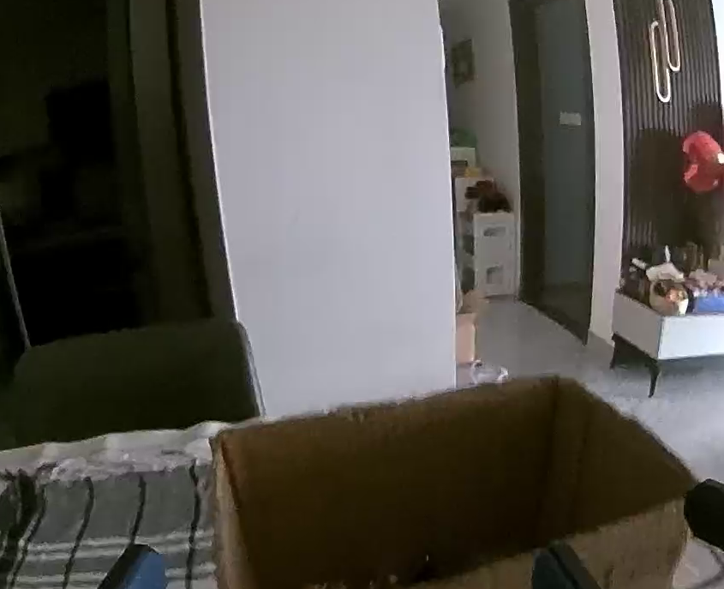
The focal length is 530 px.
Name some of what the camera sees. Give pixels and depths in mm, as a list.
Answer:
- cardboard box [441, 555]: 343 mm

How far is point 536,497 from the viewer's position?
0.35 meters

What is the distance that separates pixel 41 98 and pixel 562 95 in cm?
259.7

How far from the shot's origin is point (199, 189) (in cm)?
125.7

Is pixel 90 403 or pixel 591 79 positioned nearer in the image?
pixel 90 403

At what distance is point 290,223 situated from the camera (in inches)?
51.70

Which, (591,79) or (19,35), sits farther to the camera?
(591,79)

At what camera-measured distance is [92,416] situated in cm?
63.4

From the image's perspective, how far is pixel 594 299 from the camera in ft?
8.49

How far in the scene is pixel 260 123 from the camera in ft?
4.07

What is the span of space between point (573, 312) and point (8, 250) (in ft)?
9.09

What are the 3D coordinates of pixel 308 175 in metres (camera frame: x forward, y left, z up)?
(1.293, 0.129, 0.300)

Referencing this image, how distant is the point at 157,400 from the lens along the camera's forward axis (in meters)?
0.65

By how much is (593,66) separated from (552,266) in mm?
1309

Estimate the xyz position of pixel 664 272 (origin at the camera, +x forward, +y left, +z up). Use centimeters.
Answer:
(205.0, -131.5, 15.9)

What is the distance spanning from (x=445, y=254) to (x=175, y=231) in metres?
0.74

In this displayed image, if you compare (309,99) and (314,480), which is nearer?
(314,480)

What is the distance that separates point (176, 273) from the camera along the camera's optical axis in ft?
4.72
